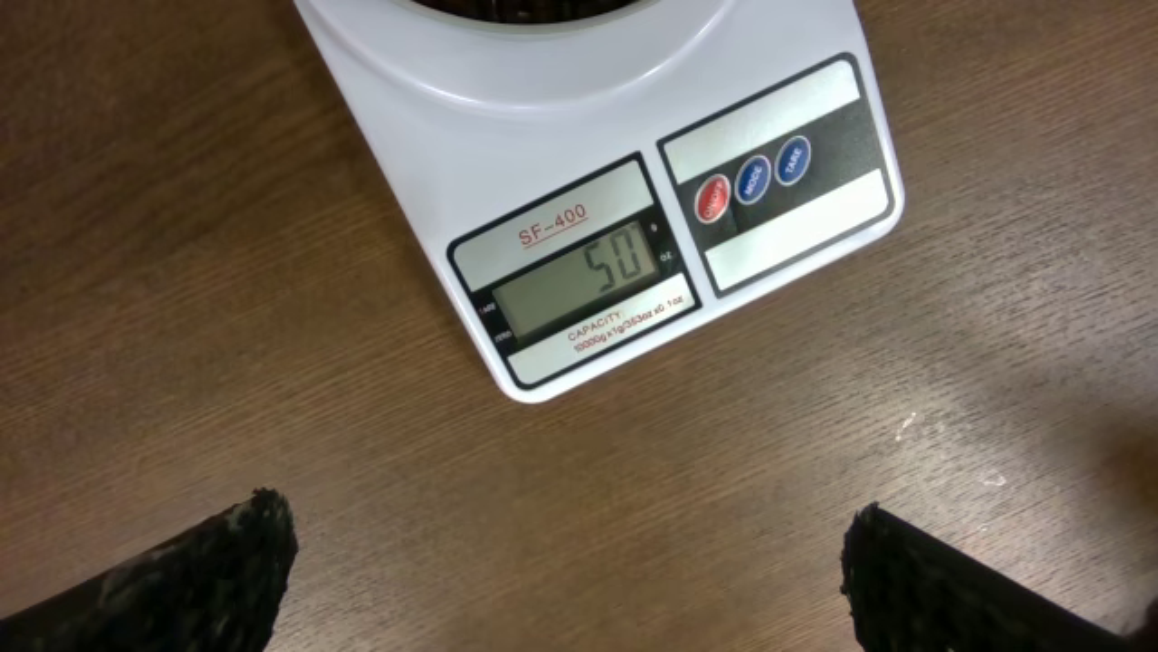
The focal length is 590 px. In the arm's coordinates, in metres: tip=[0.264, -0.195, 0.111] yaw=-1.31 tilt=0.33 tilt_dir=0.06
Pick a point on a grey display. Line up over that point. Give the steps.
Grey display: pixel (605, 268)
Spot straight below the gripper: (556, 387)
Gap right in the picture ≈ 0.016 m
Gap up in the picture ≈ 0.039 m
Picture right, in the arm's axes = (cos(yaw), sin(yaw)) = (cos(-1.31), sin(-1.31)) = (0.258, -0.966)
Picture up, in the arm's axes = (-sin(yaw), cos(yaw)) = (0.966, 0.258)
Move = gap right · picture right + gap up · picture up = 0.016 · (0.258, -0.966) + 0.039 · (0.966, 0.258) = (0.042, -0.005) m
Target = tip + move = (0.264, -0.195) + (0.042, -0.005) = (0.306, -0.200) m
Distance to move = √(0.042² + (-0.005)²) = 0.042 m
Lined up before the move (within 0.02 m)? 0.042 ≥ 0.02, so no
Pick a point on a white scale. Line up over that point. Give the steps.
White scale: pixel (637, 156)
Spot straight below the gripper: (556, 387)
Gap right in the picture ≈ 0.025 m
Gap up in the picture ≈ 0.074 m
Picture right, in the arm's axes = (cos(yaw), sin(yaw)) = (cos(-1.31), sin(-1.31)) = (0.258, -0.966)
Picture up, in the arm's axes = (-sin(yaw), cos(yaw)) = (0.966, 0.258)
Move = gap right · picture right + gap up · picture up = 0.025 · (0.258, -0.966) + 0.074 · (0.966, 0.258) = (0.078, -0.005) m
Target = tip + move = (0.264, -0.195) + (0.078, -0.005) = (0.342, -0.200) m
Distance to move = √(0.078² + (-0.005)²) = 0.078 m
Lined up before the move (within 0.02 m)? 0.078 ≥ 0.02, so no
